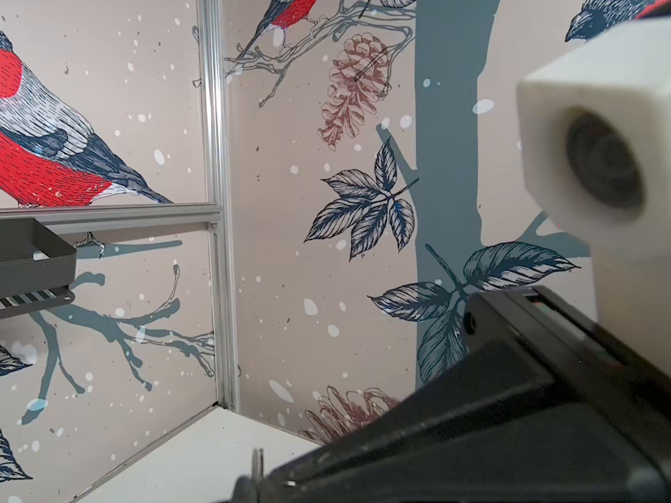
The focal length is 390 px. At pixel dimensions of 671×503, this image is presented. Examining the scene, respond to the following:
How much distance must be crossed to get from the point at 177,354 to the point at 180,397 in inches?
3.52

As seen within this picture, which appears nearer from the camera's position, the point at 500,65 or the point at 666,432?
the point at 666,432

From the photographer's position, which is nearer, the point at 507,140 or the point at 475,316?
the point at 475,316

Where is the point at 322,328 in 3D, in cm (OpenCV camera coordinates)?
(-3.0, 14.1, 76.1)

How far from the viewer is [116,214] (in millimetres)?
588

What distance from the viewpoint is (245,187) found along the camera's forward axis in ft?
2.634

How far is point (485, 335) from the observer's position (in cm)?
14.1

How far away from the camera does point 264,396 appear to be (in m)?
0.854

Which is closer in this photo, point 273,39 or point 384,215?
point 384,215

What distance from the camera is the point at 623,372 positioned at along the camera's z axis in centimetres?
11.3

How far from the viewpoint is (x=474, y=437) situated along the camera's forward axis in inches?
3.95

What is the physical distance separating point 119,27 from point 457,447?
0.770m

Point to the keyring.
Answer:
[91,241]

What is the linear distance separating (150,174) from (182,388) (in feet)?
1.393

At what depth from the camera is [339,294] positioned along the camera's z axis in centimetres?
73.6

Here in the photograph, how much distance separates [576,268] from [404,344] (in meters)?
0.257

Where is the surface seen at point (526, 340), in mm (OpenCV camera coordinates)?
(52, 24, 123)

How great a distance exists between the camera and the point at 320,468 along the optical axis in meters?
0.102
